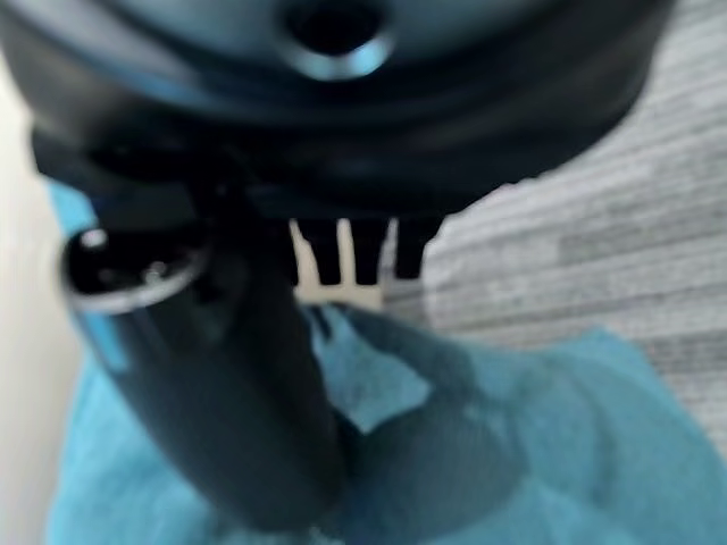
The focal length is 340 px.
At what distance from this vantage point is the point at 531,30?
43 mm

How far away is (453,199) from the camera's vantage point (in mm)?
64

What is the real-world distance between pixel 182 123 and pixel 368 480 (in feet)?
0.321

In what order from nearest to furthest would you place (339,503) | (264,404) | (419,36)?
(419,36) < (264,404) < (339,503)

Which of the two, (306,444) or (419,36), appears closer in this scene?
(419,36)

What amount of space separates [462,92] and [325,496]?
0.324 feet

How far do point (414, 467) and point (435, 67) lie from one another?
0.279 ft

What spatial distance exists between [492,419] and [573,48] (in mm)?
86

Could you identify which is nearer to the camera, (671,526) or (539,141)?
(539,141)

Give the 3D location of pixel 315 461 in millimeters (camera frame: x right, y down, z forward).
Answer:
(-12, 46, 88)

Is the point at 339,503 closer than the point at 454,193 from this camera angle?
No

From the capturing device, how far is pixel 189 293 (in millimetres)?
53

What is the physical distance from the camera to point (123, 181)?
0.050 metres

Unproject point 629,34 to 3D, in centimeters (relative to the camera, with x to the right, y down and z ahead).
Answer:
(3.4, -3.2, 4.4)

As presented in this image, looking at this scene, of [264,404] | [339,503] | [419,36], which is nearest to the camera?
[419,36]

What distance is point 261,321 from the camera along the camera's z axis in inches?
2.55

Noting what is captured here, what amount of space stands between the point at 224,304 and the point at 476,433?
7.3 centimetres

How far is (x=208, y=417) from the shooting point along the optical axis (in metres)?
0.064

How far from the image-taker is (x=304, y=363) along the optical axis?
78 mm

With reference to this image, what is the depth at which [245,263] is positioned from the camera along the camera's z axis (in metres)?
0.061

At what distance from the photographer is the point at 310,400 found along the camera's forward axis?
0.082 m

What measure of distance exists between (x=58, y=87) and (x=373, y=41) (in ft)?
0.138

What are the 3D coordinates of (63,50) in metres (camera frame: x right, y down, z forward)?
(-0.037, -0.029, 0.041)
